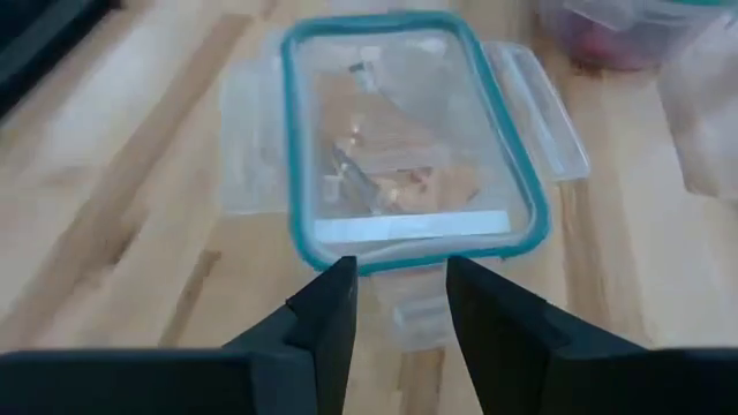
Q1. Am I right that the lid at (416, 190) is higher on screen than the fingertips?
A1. Yes.

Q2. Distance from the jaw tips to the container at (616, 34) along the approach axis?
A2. 22.7 cm along the approach axis.

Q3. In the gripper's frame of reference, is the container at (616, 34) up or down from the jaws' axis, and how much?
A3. It's 8.7 cm up.

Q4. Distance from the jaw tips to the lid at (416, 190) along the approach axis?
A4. 15.4 cm along the approach axis.

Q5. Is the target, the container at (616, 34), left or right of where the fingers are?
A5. Right, as far as I can tell.

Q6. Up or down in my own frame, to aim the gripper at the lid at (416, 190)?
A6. You'd move down.

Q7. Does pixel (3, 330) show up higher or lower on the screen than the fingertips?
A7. Pixel (3, 330) is lower in the image.

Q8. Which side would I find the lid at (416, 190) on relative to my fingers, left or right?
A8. Right for the lid at (416, 190).

